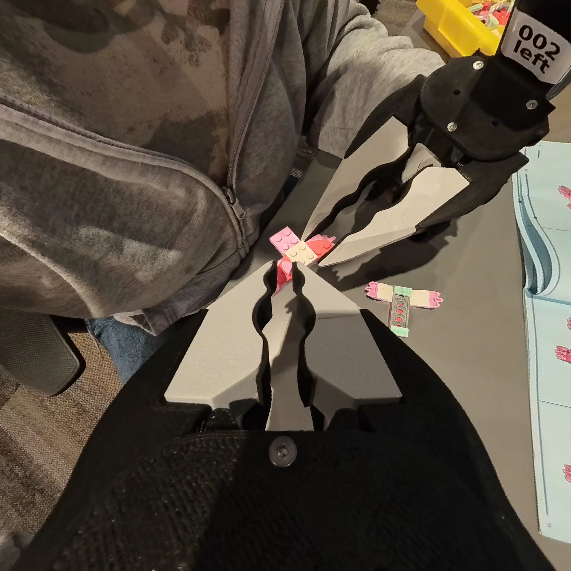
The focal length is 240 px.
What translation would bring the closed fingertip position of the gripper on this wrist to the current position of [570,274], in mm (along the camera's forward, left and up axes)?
(54, -246, -4)

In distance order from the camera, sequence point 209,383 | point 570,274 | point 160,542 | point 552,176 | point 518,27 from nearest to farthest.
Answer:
point 160,542, point 209,383, point 518,27, point 570,274, point 552,176

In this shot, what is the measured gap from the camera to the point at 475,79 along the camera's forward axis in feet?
0.480

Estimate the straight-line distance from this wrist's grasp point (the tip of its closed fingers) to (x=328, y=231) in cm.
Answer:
14.1

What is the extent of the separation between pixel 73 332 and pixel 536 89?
724 mm

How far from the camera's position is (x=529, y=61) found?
0.434 ft

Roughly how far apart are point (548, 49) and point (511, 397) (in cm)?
24.3

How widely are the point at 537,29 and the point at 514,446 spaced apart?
27.9cm

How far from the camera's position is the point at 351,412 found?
2.37 inches

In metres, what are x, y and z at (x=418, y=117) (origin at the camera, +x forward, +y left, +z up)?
(0.158, -0.088, 0.111)

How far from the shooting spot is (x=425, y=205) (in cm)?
14.8

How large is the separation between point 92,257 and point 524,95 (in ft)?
0.895

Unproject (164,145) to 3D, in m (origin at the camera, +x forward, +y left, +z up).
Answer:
(0.165, 0.083, 0.096)

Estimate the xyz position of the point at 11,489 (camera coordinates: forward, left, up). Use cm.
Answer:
(83.2, 95.2, -70.7)

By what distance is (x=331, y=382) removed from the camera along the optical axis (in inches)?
2.69

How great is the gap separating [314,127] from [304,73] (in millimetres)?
79

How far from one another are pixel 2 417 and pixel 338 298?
4.771 ft

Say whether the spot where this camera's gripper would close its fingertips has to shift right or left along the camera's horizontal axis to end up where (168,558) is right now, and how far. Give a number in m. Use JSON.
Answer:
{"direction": "left", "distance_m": 0.018}

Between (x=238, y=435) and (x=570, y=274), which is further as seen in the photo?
(x=570, y=274)

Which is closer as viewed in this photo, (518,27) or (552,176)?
(518,27)

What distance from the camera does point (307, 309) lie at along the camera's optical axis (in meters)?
0.100

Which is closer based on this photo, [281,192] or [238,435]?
[238,435]

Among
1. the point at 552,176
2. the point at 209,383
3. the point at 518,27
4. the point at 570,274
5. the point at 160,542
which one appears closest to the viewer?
the point at 160,542

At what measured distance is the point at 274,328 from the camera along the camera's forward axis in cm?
24.9

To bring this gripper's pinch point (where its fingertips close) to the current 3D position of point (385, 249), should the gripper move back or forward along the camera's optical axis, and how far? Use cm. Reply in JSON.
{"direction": "forward", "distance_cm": 11.0}

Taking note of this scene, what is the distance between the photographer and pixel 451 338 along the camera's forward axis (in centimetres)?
22.9

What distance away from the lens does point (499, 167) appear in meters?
0.142
